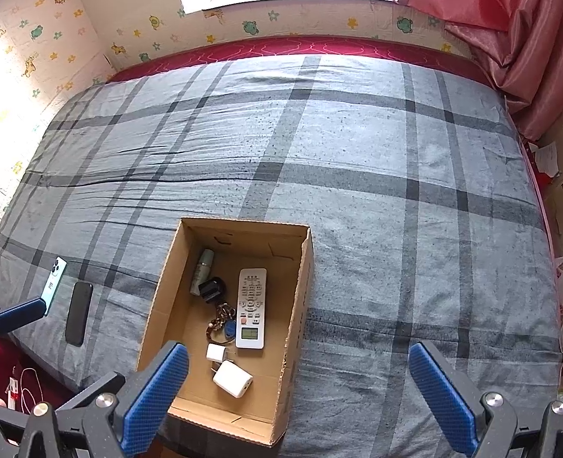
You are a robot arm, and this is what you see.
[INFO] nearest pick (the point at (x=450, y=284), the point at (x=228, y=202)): the point at (x=450, y=284)
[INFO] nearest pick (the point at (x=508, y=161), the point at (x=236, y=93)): the point at (x=508, y=161)
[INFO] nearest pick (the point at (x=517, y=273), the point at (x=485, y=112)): the point at (x=517, y=273)
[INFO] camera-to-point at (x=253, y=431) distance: 28 centimetres
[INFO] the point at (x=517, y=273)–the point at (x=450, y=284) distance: 17 centimetres
